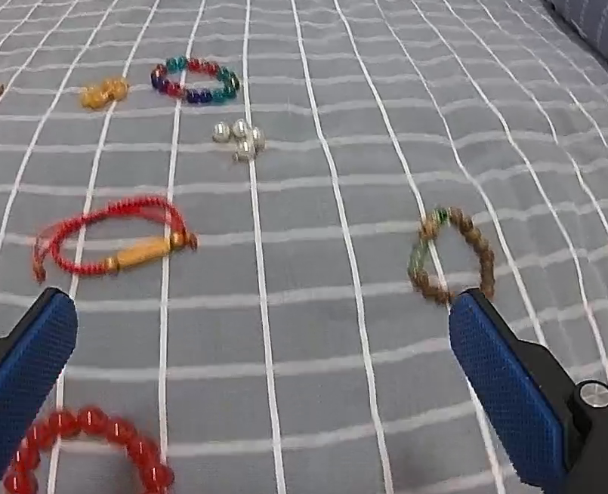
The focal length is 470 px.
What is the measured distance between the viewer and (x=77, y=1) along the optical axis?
1.376 feet

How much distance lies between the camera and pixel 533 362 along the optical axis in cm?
8.4

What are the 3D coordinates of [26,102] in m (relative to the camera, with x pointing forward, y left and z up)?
(0.298, 0.213, 0.104)

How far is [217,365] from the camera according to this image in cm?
21.1

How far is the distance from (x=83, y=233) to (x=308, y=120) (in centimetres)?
16.9

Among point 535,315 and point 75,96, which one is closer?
point 535,315

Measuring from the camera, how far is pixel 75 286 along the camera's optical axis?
22.1 centimetres

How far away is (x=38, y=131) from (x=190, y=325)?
0.183 metres

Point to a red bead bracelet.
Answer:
[89, 483]

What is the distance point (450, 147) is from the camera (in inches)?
12.37

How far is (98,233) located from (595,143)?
0.374 meters

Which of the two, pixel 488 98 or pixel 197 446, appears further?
pixel 488 98

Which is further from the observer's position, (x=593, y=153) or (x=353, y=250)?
(x=593, y=153)

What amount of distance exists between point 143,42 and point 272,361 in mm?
307

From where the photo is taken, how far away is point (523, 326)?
0.777 ft

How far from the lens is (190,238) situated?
24.2 centimetres

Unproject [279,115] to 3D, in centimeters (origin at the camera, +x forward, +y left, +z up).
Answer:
(31.6, 1.7, 9.1)

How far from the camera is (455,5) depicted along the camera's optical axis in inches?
19.22
